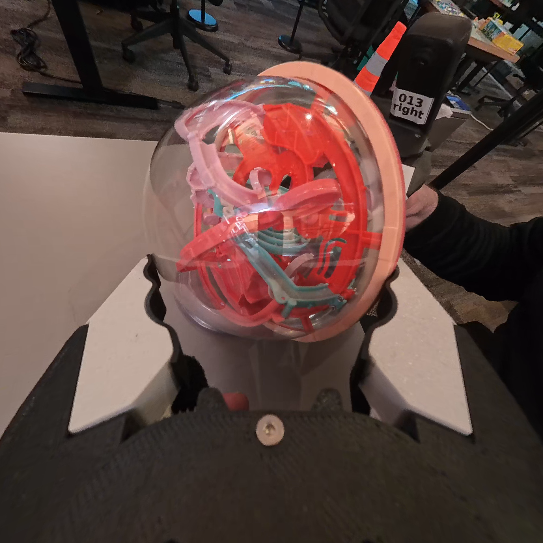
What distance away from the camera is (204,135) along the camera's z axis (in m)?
0.10

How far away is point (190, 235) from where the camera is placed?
4.28 inches

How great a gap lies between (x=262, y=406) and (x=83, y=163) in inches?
12.08

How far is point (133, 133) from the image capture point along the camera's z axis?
1164mm

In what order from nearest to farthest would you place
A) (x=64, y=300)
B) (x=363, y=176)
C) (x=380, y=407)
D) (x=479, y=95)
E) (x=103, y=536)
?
1. (x=103, y=536)
2. (x=380, y=407)
3. (x=363, y=176)
4. (x=64, y=300)
5. (x=479, y=95)

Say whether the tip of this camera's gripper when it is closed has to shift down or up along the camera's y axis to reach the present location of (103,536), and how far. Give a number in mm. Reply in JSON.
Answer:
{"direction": "down", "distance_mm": 58}

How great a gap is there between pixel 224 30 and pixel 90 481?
9.231ft

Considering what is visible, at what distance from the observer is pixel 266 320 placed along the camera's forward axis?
0.12m

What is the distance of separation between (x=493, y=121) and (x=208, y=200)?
185.58 inches

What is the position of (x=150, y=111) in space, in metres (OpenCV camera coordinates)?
(-0.673, -0.889, 1.262)

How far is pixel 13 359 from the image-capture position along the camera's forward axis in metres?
0.16

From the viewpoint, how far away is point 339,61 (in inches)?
73.60

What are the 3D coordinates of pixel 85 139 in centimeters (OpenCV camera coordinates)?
(-21.0, -14.9, 25.7)

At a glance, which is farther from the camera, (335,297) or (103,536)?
(335,297)

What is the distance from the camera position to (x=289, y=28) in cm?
234.9

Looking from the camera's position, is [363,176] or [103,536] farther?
[363,176]

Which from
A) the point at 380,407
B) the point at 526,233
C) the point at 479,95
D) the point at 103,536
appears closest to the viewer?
the point at 103,536

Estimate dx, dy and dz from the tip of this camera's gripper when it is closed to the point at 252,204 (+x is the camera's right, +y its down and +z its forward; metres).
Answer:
(-0.008, -0.013, -0.053)

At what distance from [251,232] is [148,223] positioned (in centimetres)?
5.9

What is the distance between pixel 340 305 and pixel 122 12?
8.330 ft

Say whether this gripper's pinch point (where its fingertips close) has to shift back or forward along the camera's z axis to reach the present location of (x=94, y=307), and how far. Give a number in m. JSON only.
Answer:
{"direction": "forward", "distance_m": 0.041}

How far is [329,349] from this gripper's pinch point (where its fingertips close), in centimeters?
14.6

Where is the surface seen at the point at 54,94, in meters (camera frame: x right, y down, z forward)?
(-1.026, -0.840, 1.079)

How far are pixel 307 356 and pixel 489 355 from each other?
243mm

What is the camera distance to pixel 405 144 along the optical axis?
9.09 inches

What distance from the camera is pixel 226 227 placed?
3.86 inches
